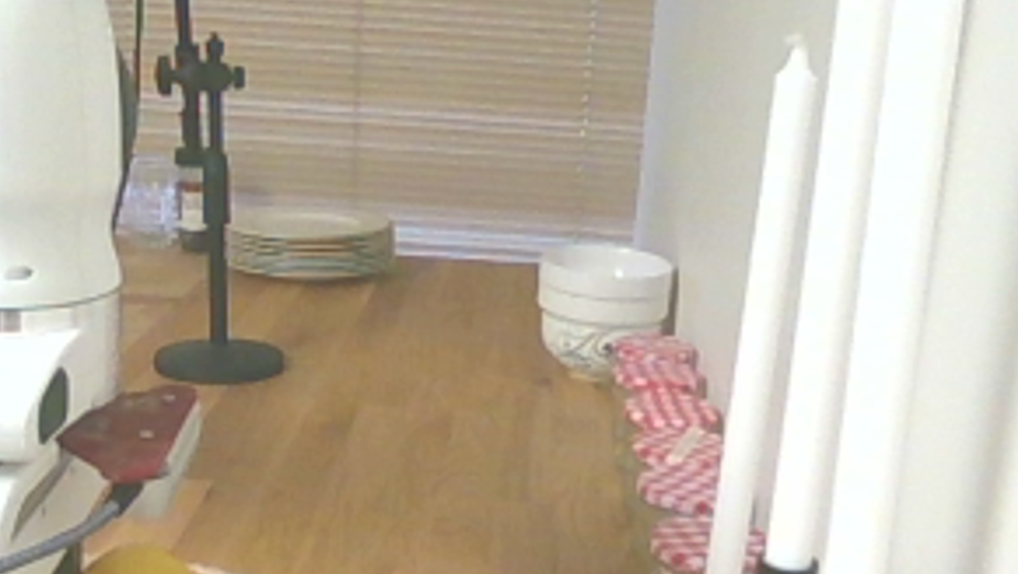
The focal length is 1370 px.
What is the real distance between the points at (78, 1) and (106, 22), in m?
0.016
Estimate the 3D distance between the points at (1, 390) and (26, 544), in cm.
7.6
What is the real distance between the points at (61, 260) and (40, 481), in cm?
9.7
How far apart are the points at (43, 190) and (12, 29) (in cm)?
5.7
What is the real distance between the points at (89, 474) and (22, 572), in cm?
9.6
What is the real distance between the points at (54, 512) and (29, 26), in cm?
19.9
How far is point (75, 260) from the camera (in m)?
0.519
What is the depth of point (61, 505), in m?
0.581
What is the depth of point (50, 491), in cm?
56.4
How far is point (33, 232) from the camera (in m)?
0.505
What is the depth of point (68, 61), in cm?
49.1
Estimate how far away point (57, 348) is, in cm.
51.2
